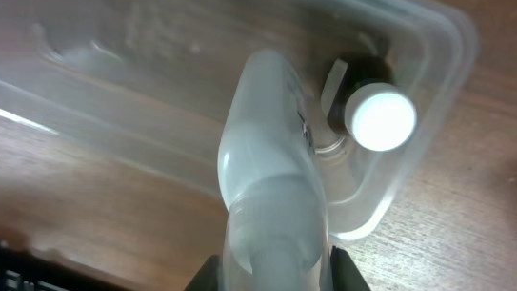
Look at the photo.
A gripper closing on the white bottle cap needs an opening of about 0.032 meters.
